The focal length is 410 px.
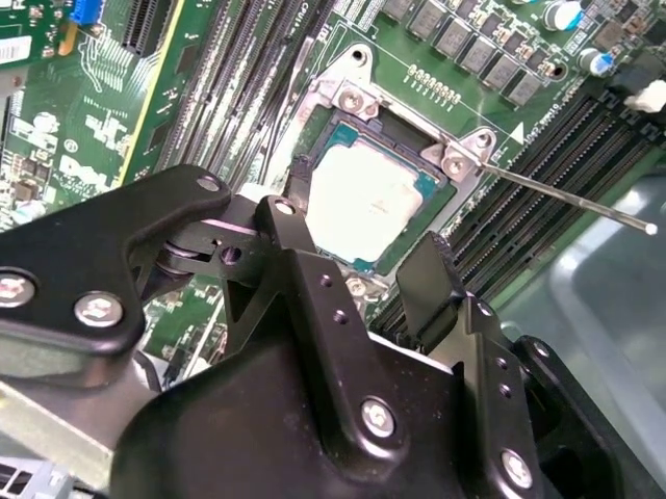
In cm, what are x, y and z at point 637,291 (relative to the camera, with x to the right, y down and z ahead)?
(11.0, 1.6, 14.7)

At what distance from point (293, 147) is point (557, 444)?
0.413 feet

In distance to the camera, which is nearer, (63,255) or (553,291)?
(63,255)

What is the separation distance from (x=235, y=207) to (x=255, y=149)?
2.31 inches

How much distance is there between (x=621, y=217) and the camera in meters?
0.10

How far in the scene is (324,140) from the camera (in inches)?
6.13

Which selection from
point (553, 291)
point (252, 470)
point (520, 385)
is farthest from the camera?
point (553, 291)

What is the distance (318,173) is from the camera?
0.16m

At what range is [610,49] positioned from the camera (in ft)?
0.45

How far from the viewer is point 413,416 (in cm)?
7.4

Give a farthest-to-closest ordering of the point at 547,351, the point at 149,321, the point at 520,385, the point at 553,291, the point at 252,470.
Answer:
the point at 149,321, the point at 553,291, the point at 547,351, the point at 520,385, the point at 252,470

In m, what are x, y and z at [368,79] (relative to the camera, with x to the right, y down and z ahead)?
(0.013, -0.059, 0.145)

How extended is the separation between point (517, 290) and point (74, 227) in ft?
0.59

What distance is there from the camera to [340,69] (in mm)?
144

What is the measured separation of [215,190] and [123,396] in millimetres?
54

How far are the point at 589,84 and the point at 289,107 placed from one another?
10.5 cm

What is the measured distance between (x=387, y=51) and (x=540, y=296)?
0.404ft

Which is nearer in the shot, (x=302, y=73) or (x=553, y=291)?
(x=302, y=73)

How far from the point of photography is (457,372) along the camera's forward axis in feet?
0.30

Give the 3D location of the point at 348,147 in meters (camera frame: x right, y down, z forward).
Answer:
(0.006, -0.037, 0.154)

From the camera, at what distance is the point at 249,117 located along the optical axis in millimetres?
154

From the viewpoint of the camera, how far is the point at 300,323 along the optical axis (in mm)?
76

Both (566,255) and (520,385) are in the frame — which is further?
(566,255)
